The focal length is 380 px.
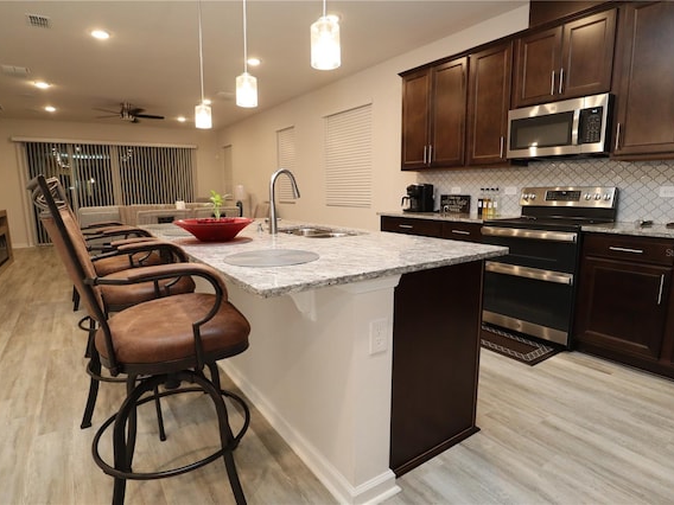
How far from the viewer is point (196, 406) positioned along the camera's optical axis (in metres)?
2.05

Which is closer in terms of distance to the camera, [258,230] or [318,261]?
[318,261]

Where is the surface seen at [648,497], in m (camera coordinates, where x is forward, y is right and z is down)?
(1.46, 1.17, 0.92)

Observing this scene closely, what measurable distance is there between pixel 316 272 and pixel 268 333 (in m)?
0.80

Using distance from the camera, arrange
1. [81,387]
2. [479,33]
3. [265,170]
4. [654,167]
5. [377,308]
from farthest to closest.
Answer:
[265,170] → [479,33] → [654,167] → [81,387] → [377,308]

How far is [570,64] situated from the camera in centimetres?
280

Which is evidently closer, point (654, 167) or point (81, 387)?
point (81, 387)

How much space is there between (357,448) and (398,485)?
285 mm

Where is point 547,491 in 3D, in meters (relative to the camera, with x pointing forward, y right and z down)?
(1.48, 0.80, 0.91)

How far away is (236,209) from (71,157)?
5713mm

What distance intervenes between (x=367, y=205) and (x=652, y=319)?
3.29 meters

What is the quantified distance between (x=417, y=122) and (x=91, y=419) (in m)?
3.63

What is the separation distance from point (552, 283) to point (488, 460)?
158 centimetres

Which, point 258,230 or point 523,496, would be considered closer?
point 523,496

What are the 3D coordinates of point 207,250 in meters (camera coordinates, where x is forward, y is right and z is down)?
(1.72, -0.59, -0.01)

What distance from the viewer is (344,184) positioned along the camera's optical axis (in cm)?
545

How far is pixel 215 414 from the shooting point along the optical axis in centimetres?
197

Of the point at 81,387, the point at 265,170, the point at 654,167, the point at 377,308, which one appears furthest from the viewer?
the point at 265,170

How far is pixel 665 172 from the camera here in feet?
8.80

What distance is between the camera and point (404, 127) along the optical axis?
13.5ft

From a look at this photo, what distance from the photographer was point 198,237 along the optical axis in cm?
198

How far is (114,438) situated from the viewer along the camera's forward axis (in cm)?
118

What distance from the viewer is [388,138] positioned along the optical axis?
4.62m
